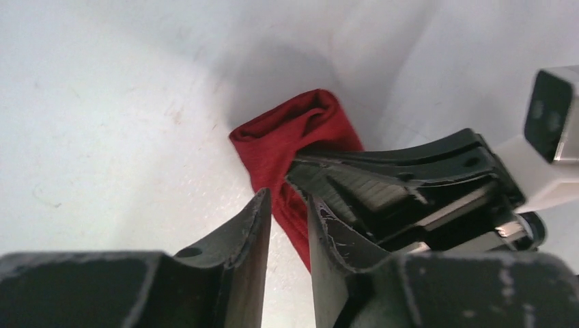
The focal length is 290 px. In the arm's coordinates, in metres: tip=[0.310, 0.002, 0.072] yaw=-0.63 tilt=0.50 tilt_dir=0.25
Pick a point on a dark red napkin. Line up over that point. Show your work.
Dark red napkin: pixel (306, 122)
Where the gripper would land: (257, 148)
Offset right in the image ≈ 0.026 m
Offset up in the image ≈ 0.024 m
Image right, in the arm's axes = (cos(yaw), sin(yaw)) = (cos(-0.63), sin(-0.63)) = (0.808, -0.589)
Image up, in the arm's axes = (-sin(yaw), cos(yaw)) = (0.589, 0.808)
Move = offset right × image right + offset up × image up = 0.026 × (0.808, -0.589) + 0.024 × (0.589, 0.808) = (0.035, 0.004) m
Target = tip + move = (0.310, 0.002) + (0.035, 0.004) = (0.345, 0.006) m
Length of the move = √(0.035² + 0.004²) = 0.035 m
Already lined up (within 0.02 m)? 0.035 ≥ 0.02, so no
